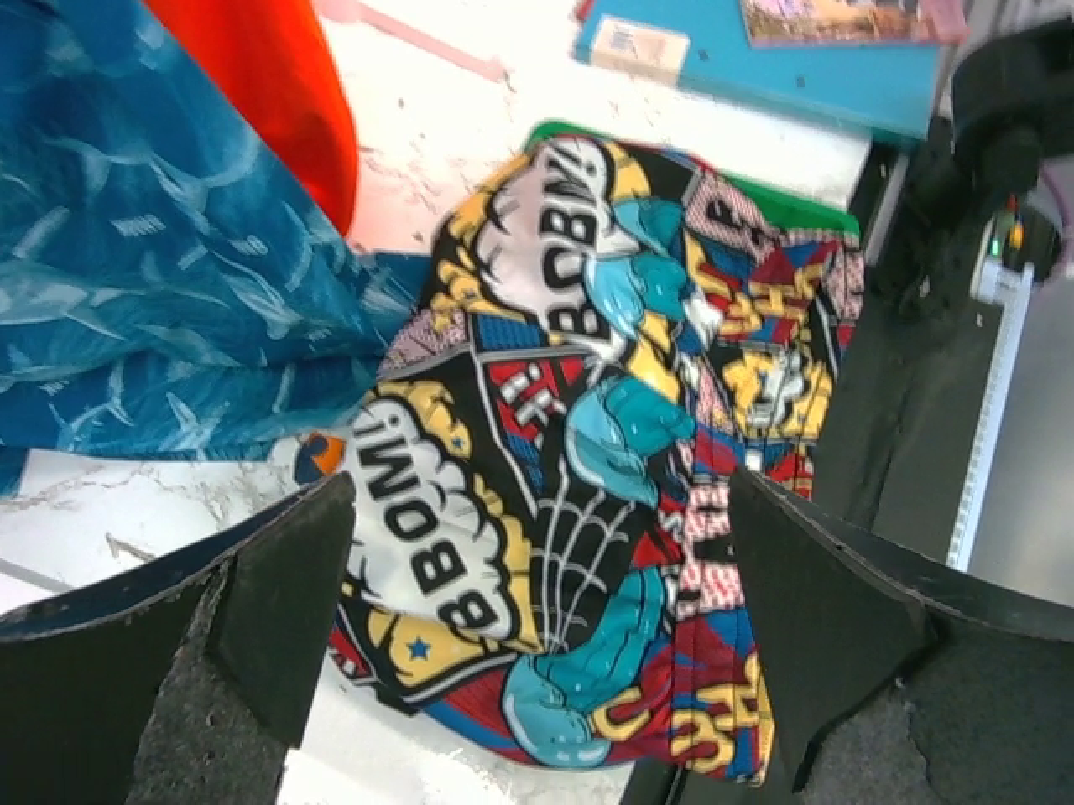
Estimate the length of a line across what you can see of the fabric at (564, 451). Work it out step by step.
Real size ≈ 38.0 cm
Opposite edges: (503, 754), (626, 144)
Size in the image = √((626 − 503)² + (754 − 144)²) = 622 px
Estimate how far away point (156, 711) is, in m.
0.073
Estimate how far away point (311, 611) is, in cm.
12.0
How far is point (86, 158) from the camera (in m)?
0.291
